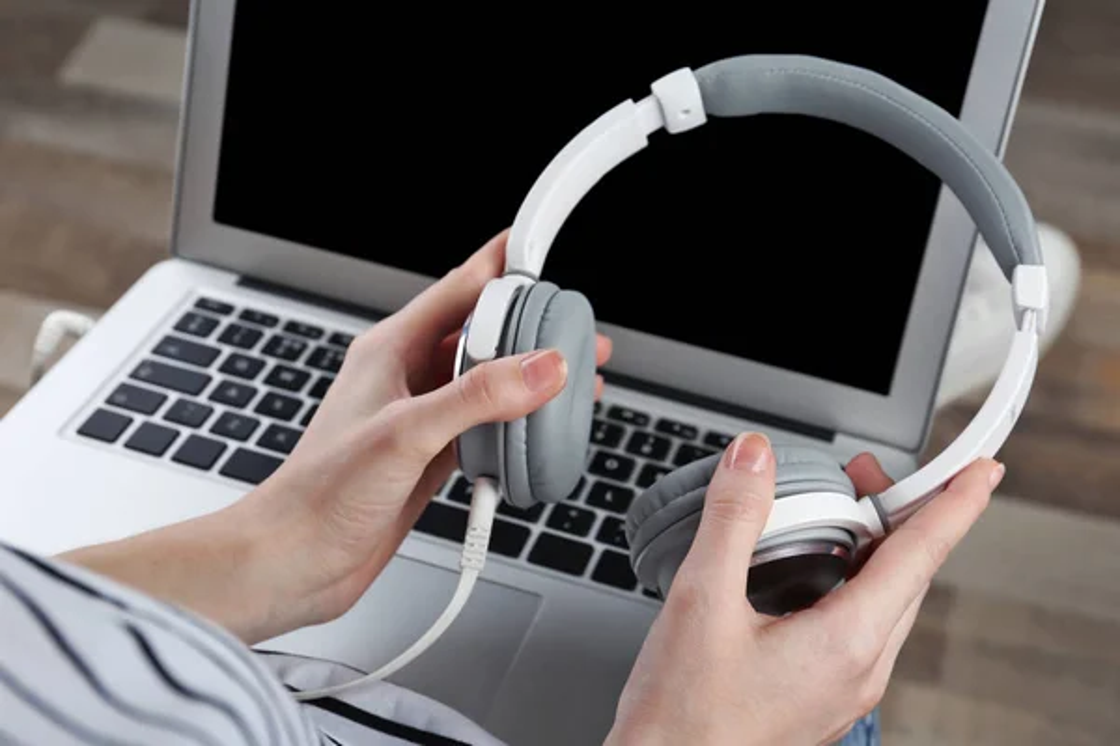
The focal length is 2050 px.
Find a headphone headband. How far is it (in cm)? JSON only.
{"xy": [842, 107], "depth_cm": 69.1}
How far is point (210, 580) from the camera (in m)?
0.694
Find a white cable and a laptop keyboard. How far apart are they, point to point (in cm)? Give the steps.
White cable: pixel (458, 599), depth ≈ 67.3 cm
Laptop keyboard: pixel (279, 392), depth ≈ 84.9 cm
Gap in the image plane ≈ 10.6 cm
Depth gap = 84.9 - 67.3 = 17.6 cm
Total distance = √(gap in the image plane² + depth gap²) = √(10.6² + 17.6²) = 20.5 cm
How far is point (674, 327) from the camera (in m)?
0.841
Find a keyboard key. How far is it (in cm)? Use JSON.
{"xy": [170, 377], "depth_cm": 84.7}
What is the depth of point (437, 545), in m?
0.786
